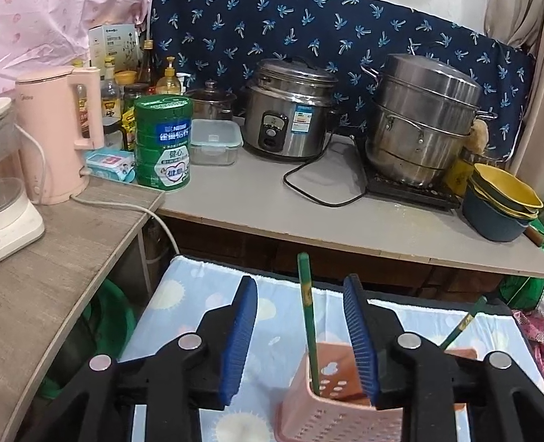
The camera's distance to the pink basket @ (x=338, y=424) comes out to 23.0 centimetres.
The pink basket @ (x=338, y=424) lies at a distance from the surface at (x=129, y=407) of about 23.0 centimetres.
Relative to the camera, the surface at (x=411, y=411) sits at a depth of 5.2 centimetres.
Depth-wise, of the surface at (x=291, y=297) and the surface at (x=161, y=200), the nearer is the surface at (x=291, y=297).
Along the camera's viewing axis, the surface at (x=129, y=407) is 6.8 centimetres out.
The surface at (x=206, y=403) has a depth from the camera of 6.7 centimetres.
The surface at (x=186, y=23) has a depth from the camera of 90.3 centimetres.
